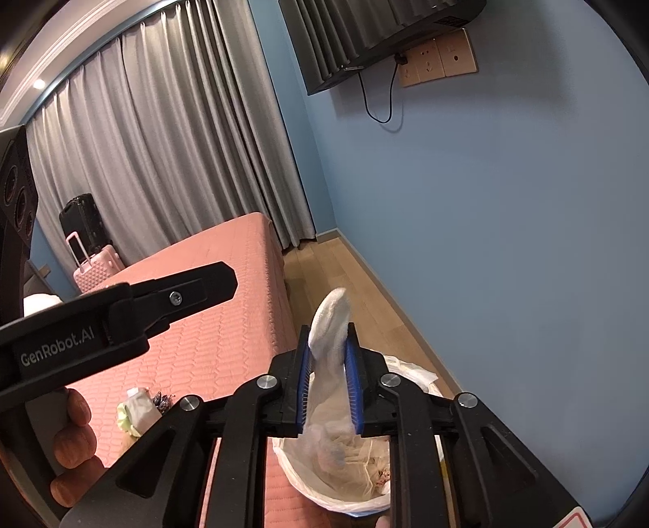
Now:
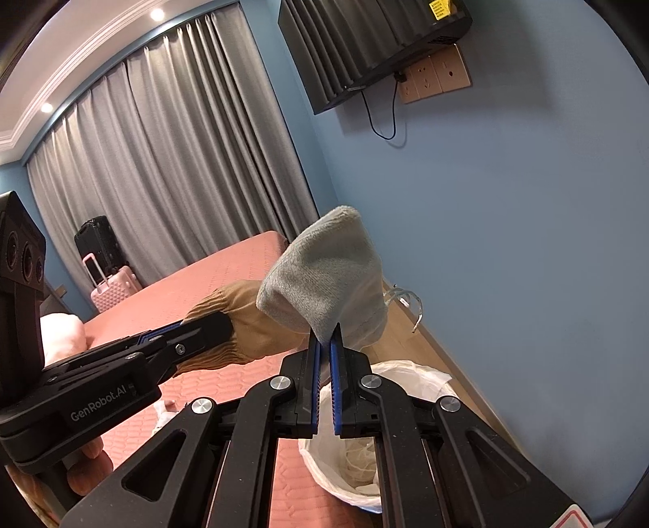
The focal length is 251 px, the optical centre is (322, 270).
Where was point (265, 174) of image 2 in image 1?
[254, 155]
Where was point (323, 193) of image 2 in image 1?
[311, 177]
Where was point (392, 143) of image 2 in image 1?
[387, 128]
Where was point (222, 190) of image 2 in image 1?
[209, 170]
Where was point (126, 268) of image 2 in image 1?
[109, 247]
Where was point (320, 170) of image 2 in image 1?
[310, 154]
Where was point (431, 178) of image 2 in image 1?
[425, 165]
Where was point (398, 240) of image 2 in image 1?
[386, 228]
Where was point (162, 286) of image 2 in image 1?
[144, 266]
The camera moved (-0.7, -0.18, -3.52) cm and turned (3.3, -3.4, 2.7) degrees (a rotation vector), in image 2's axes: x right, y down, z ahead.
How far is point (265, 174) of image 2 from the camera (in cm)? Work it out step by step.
Same point in image 1: (254, 155)
Lens distortion: too large to triangulate
Estimated depth ≈ 170.8 cm
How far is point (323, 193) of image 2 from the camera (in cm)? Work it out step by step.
Same point in image 1: (311, 177)
Lens distortion: small
Without the rotation = (311, 177) rotated by (-3.3, 3.4, -2.7) degrees = (322, 193)
Shift in x = 322 - 323 = -1 px, too small to triangulate
Estimated depth ≈ 187.1 cm
